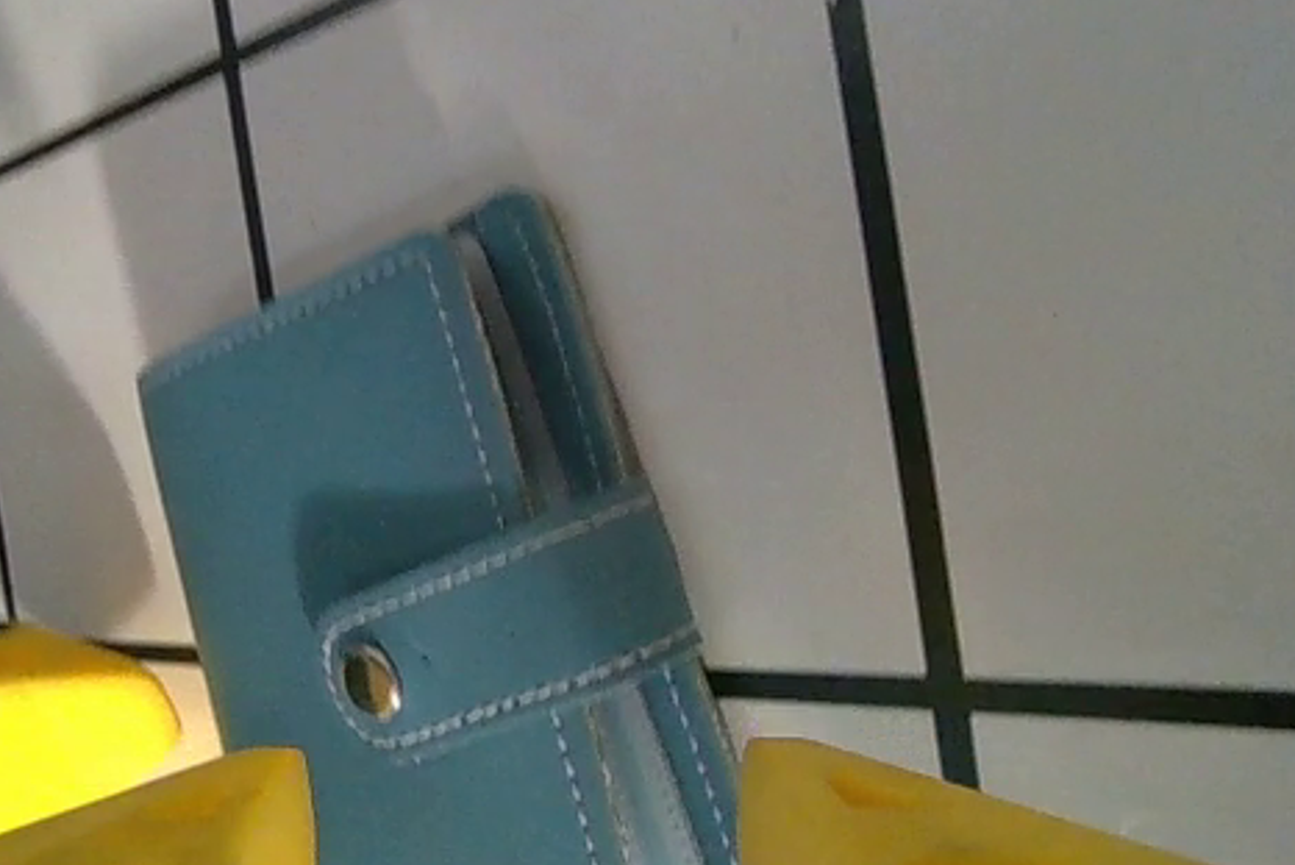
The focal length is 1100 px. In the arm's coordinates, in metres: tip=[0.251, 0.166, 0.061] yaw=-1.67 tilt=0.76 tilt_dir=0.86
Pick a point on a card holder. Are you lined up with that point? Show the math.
Card holder: at (426, 552)
Where the gripper would land if lowered vertically: (771, 659)
Offset right in the image ≈ -0.037 m
Offset up in the image ≈ 0.012 m
Image right, in the arm's axes = (cos(yaw), sin(yaw)) = (cos(-1.67), sin(-1.67)) = (-0.099, -0.995)
Image up, in the arm's axes = (-sin(yaw), cos(yaw)) = (0.995, -0.099)
Move = offset right * image right + offset up * image up = -0.037 * (-0.099, -0.995) + 0.012 * (0.995, -0.099) = (0.016, 0.036) m
Goal = tip + move = (0.251, 0.166) + (0.016, 0.036) = (0.267, 0.202) m
Distance to move = sqrt(0.016^2 + 0.036^2) = 0.039 m
Lined up (within 0.02 m)? 0.039 >= 0.02, so no
